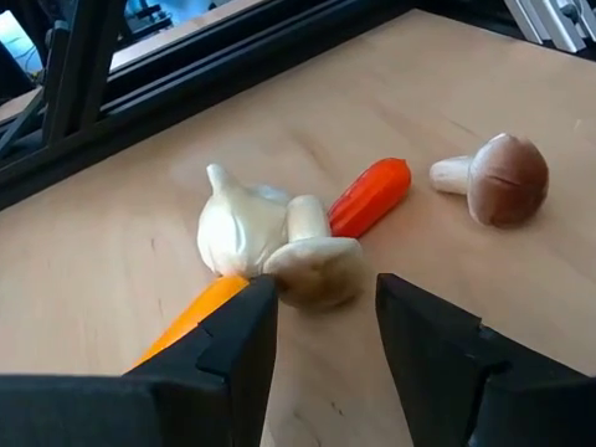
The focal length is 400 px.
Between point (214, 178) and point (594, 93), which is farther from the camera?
point (594, 93)

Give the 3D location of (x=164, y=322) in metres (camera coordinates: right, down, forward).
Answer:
(-0.045, 0.033, 0.135)

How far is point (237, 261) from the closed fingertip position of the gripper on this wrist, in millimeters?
32

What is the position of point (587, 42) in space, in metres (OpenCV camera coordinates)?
(0.132, -0.082, 0.184)

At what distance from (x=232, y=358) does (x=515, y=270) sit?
9.1cm

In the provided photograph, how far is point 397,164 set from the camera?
141mm

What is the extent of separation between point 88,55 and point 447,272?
0.630 feet

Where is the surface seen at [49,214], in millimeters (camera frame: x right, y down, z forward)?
(-126, -5, 201)

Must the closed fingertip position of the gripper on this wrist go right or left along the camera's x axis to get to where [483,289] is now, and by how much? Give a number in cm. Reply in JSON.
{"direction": "right", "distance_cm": 4.4}

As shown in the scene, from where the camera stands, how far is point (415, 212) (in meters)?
0.140

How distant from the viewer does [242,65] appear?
23.3cm

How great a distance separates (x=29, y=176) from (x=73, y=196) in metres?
0.031

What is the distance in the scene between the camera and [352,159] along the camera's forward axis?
0.553 ft

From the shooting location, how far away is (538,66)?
0.181 m

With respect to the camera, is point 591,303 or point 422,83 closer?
point 591,303

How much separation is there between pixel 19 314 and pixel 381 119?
0.564 feet

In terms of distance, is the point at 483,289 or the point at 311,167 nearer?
the point at 483,289

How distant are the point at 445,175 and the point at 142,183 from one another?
14.1 centimetres

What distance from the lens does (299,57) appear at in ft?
0.798

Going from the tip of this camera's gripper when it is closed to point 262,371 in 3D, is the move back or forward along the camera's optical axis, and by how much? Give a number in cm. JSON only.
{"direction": "back", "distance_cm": 3.0}

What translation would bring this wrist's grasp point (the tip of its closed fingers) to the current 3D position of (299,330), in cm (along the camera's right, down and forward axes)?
(-0.8, 1.2, 1.0)

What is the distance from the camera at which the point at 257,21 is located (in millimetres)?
266

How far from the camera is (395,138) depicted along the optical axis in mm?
171

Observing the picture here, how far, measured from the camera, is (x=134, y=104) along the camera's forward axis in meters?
0.217

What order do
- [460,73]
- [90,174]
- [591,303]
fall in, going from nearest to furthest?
1. [591,303]
2. [460,73]
3. [90,174]

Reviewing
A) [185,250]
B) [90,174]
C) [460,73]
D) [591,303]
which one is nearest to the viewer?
[591,303]

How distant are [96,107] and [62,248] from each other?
0.259 ft
